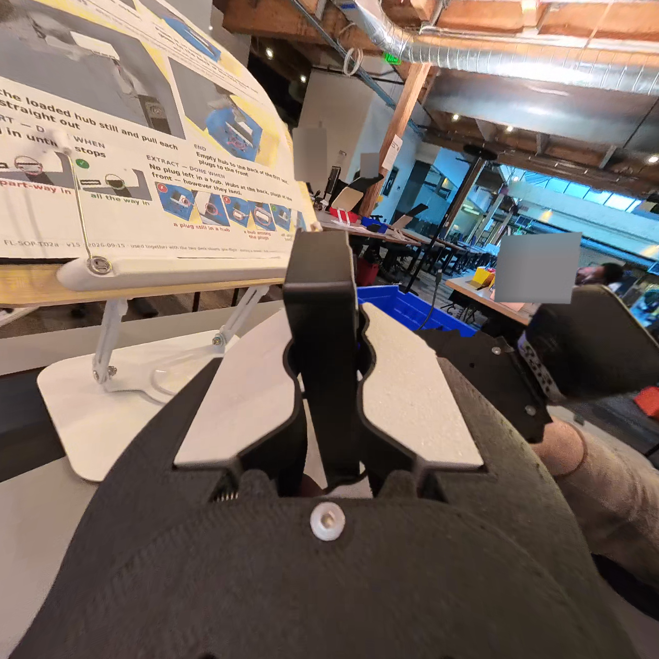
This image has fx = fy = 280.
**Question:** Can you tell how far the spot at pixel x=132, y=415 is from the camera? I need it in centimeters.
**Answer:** Roughly 27.6 centimeters.

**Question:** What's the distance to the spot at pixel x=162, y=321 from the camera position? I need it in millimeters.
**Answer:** About 419 millimeters from the camera.

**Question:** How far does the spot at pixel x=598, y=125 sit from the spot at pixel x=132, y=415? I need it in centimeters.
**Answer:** I'd say 477.7 centimeters.

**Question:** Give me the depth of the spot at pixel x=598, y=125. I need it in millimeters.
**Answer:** 3026 millimeters.

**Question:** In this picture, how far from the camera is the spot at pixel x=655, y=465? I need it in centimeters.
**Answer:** Depth: 220.5 centimeters.

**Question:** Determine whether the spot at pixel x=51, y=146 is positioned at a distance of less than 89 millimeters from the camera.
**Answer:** No

